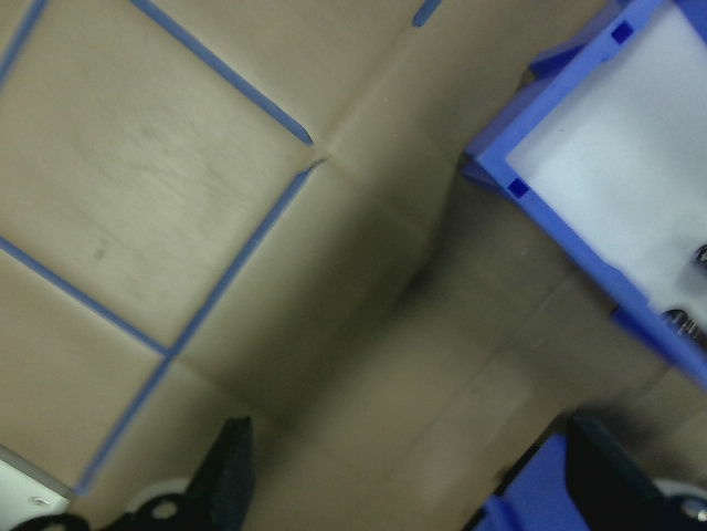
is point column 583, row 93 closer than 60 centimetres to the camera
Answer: yes
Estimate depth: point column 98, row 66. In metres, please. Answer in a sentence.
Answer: The range from the camera to point column 98, row 66 is 0.430 metres.
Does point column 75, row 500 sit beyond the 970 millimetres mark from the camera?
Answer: no
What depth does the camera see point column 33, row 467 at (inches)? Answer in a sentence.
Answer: Point column 33, row 467 sits 20.6 inches from the camera.
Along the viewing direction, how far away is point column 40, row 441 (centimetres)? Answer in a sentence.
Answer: The distance from the camera to point column 40, row 441 is 52.0 centimetres.
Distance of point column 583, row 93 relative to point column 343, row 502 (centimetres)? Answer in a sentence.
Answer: Taking depth into account, point column 343, row 502 and point column 583, row 93 are 44.7 centimetres apart.
